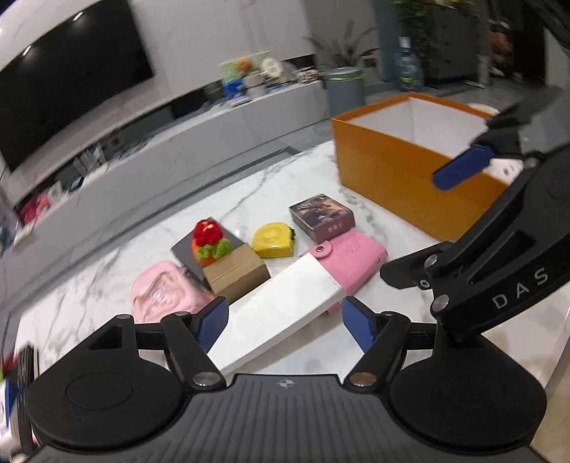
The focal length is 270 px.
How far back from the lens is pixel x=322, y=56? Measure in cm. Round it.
From where the picture was taken, pixel x=322, y=56 is about 172 centimeters away.
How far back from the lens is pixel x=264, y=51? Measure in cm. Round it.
From where the picture was taken, pixel x=264, y=51 is about 154 centimeters away.
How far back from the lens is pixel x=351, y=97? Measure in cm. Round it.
From where the picture was taken, pixel x=351, y=97 is about 138 centimeters away.
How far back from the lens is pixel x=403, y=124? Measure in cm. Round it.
From where the picture was taken, pixel x=403, y=124 is about 44 centimeters away.
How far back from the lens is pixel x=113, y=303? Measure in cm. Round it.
From where the picture was taken, pixel x=113, y=303 is about 36 centimeters away.
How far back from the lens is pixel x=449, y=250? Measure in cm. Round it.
From where the picture was taken, pixel x=449, y=250 is about 8 centimeters away.
